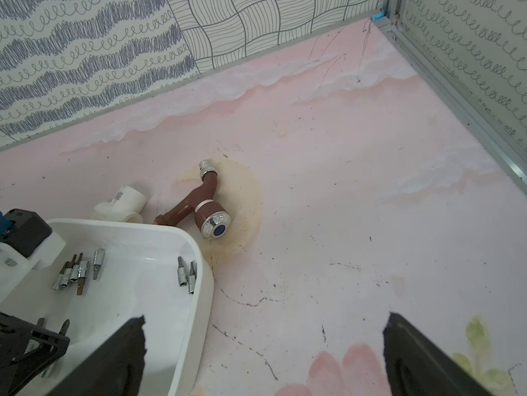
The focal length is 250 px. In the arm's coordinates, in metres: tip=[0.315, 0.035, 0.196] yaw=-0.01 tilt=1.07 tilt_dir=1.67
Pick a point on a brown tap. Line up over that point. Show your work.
Brown tap: at (213, 219)
Going straight down, the gripper lands at: (301, 352)
Gap right in the picture ≈ -0.087 m
Gap up in the picture ≈ 0.119 m
Picture right, in the arm's axes = (cos(yaw), sin(yaw)) = (cos(-0.01), sin(-0.01)) = (1.000, -0.010)
Picture up, in the arm's axes = (-sin(yaw), cos(yaw)) = (0.010, 1.000)
Move = gap right * picture right + gap up * picture up = -0.087 * (1.000, -0.010) + 0.119 * (0.010, 1.000) = (-0.086, 0.120) m
New position = tip + move = (0.315, 0.035) + (-0.086, 0.120) = (0.229, 0.155) m
Length of the move = sqrt((-0.086)^2 + 0.120^2) = 0.148 m
Lined up to begin with (within 0.02 m)? 0.148 >= 0.02, so no
